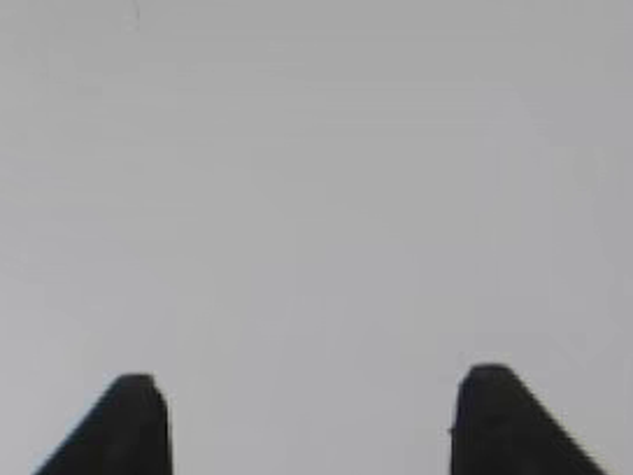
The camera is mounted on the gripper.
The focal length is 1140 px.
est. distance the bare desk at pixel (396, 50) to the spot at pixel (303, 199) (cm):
8
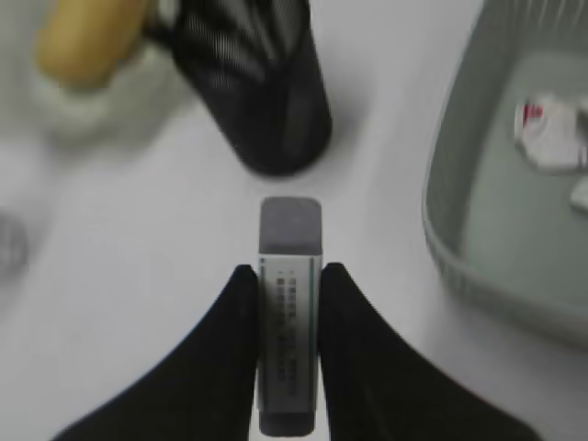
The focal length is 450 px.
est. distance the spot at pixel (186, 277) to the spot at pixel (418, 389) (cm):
26
